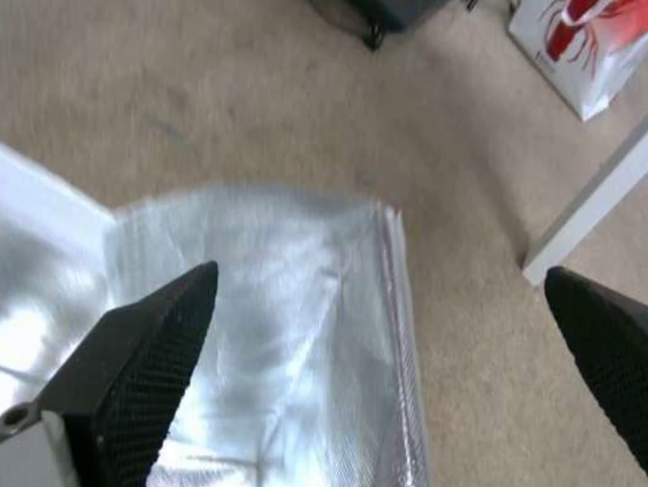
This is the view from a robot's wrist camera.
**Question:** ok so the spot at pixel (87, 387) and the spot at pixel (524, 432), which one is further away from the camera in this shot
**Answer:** The spot at pixel (524, 432).

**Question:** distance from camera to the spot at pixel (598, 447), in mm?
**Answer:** Roughly 497mm from the viewpoint.

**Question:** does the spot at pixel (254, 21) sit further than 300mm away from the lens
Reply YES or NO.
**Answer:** YES

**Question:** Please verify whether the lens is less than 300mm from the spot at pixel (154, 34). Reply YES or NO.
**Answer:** NO

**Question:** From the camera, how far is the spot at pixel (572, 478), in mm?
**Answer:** About 459mm from the camera.

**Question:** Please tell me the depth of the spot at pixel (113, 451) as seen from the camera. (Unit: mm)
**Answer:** Its depth is about 69mm.

